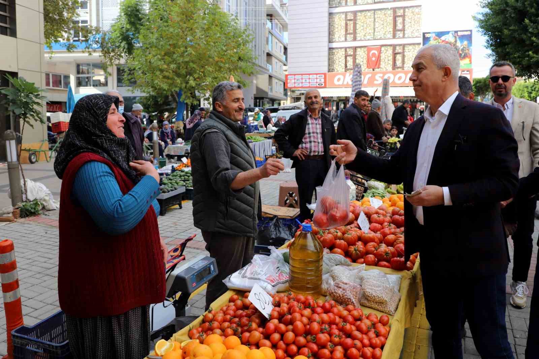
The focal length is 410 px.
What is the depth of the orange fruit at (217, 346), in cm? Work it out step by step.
Edge pixels: (212, 342), (219, 358)
Actual size ~ 8.6 cm
Size in the image = sqrt((219 - 212)**2 + (358 - 342)**2) = 17 px
Depth = focal length * actual size / size in the image = 410 * 8.6 / 17 = 207.4 cm
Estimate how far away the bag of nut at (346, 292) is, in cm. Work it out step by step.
Edge pixels: (327, 292), (361, 292)
Actual size ~ 21.0 cm
Size in the image = 361 - 327 = 34 px
Depth = focal length * actual size / size in the image = 410 * 21.0 / 34 = 253.2 cm
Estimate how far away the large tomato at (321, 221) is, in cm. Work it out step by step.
Edge pixels: (312, 220), (328, 220)
Actual size ~ 11.4 cm
Size in the image = 328 - 312 = 16 px
Depth = focal length * actual size / size in the image = 410 * 11.4 / 16 = 292.1 cm
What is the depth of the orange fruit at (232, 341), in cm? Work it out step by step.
Edge pixels: (225, 346), (238, 338)
Actual size ~ 7.8 cm
Size in the image = sqrt((238 - 225)**2 + (346 - 338)**2) = 15 px
Depth = focal length * actual size / size in the image = 410 * 7.8 / 15 = 213.2 cm
